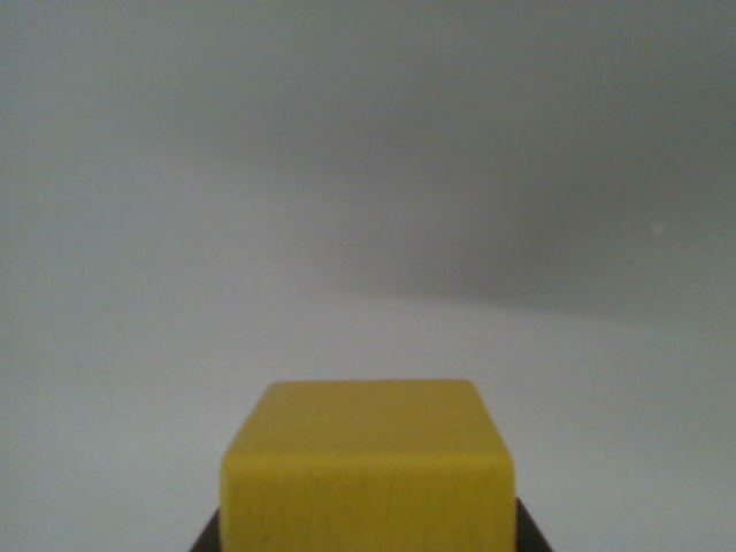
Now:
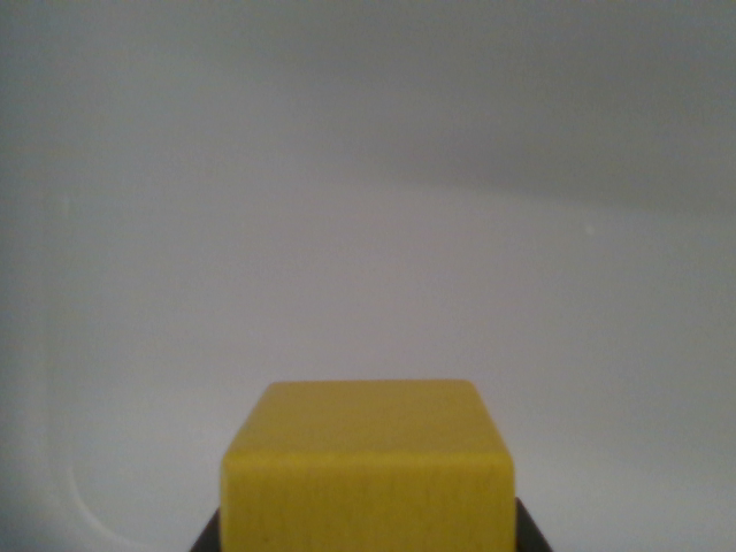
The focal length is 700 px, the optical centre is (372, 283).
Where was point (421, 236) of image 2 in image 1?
[432, 234]
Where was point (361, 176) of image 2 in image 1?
[352, 153]
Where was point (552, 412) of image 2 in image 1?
[606, 467]
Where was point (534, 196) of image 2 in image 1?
[584, 179]
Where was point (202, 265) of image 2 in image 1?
[140, 272]
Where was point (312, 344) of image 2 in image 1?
[287, 377]
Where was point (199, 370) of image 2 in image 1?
[137, 412]
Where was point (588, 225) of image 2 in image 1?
[657, 220]
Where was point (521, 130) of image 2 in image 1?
[568, 90]
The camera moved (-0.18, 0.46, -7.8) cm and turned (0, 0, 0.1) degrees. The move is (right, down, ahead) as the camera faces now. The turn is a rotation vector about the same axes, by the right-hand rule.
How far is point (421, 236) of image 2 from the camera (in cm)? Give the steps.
In image 1: (432, 234)
Lens distortion: small
With the camera's turn undone = (432, 234) rotated by (0, 0, -0.1) degrees = (432, 234)
Disparity in x = 432 - 421 = 11 px
Pixels from centre = 432 - 372 = 60 px
Depth = (focal length * move right - pixels from centre * move ahead) / disparity = (700 * (-0.18) - 60 * (-7.8)) / 11 = (-126 - (-468)) / 11 = 342 / 11 = 31.1 cm
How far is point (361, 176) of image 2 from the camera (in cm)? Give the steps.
In image 1: (352, 153)
Lens distortion: small
With the camera's turn undone = (352, 153) rotated by (0, 0, -0.1) degrees = (352, 153)
Disparity in y = 153 - 176 = -23 px
Pixels from centre = 153 - 283 = -130 px
Depth = (focal length * move down - pixels from centre * move ahead) / disparity = (700 * 0.46 - (-130) * (-7.8)) / (-23) = (322 - 1014) / (-23) = -692 / (-23) = 30.1 cm
